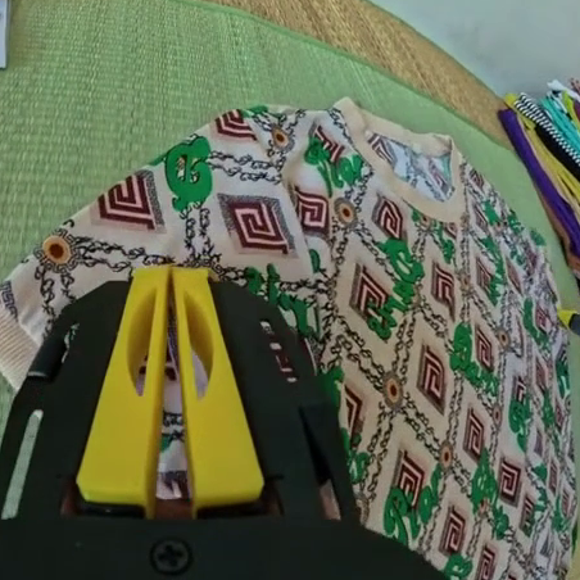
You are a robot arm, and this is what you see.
Operator: How far is point (0,146) away from point (321,329)? In mm, please. No need to be exact. Digits only.
Robot: 294
Operator: If I'm looking through this camera, how far away is point (59,261)? In mm, please. No need to be exact. Digits only.
Robot: 193
Operator: Straight-line distance, point (445,99) to point (341,78)? In mm, please. No need to be exact. Digits only.
Robot: 383
